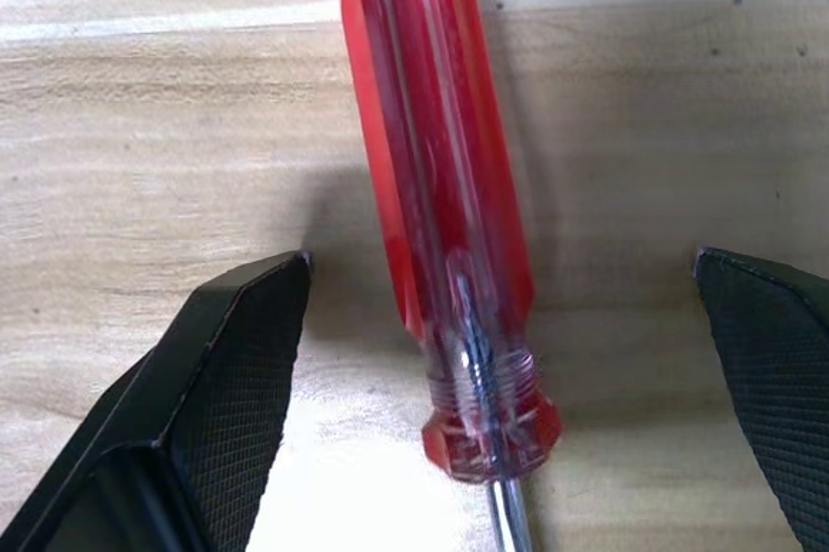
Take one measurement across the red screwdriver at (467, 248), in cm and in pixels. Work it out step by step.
True size: about 2.3 cm
Opposite edges: (389, 264), (524, 238)
Apparent size = sqrt((524 - 389)^2 + (264 - 238)^2) = 137 px
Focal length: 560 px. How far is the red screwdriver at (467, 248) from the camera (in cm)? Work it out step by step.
Depth = focal length * true size / apparent size = 560 * 2.3 / 137 = 9.4 cm
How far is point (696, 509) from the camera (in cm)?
10.5
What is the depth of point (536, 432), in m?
0.09
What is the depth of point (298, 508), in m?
0.11
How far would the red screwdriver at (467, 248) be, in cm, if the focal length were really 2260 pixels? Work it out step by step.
Depth = focal length * true size / apparent size = 2260 * 2.3 / 137 = 37.9 cm
